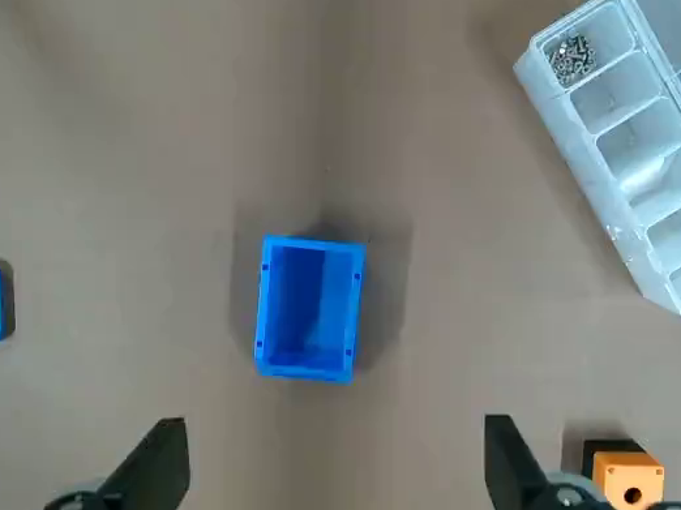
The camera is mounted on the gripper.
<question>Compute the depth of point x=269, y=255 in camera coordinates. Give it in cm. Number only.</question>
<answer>56.4</answer>
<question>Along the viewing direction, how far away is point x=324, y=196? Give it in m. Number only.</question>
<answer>0.630</answer>
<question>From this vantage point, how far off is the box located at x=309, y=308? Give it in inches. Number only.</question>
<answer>25.5</answer>
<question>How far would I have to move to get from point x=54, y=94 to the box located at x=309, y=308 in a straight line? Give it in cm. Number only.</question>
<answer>41.2</answer>
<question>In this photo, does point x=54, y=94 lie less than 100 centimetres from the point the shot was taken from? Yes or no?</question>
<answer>yes</answer>
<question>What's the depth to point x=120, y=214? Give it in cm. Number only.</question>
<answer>65.0</answer>
